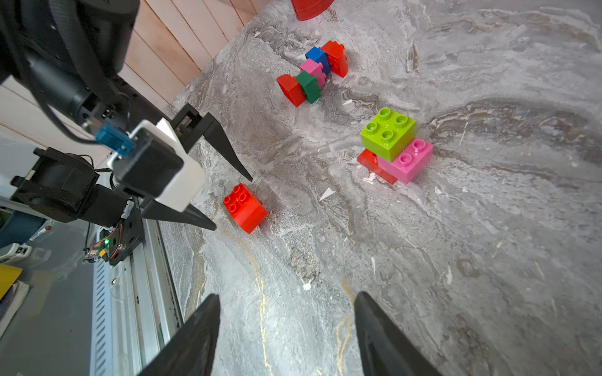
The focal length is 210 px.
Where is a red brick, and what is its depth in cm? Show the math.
Location: (370, 163)
Opposite edges: (361, 154), (396, 180)
Size in pixels = √((396 - 361)² + (180 - 154)²) = 44 px
Physical size ≈ 4.4 cm
Depth = focal length × physical size / size in pixels = 210 × 4.4 / 44 = 21.0 cm
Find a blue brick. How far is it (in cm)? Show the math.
Location: (317, 55)
Opposite edges: (309, 50), (330, 67)
Size in pixels = √((330 - 309)² + (67 - 50)²) = 27 px
Physical size ≈ 4.1 cm
Depth = focal length × physical size / size in pixels = 210 × 4.1 / 27 = 31.9 cm
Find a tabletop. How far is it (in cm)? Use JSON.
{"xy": [488, 260], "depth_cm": 15.8}
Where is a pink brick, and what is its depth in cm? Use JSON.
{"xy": [409, 163], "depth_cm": 17.5}
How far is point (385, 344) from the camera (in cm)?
6.7
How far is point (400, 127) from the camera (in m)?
0.170
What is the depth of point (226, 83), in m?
0.491
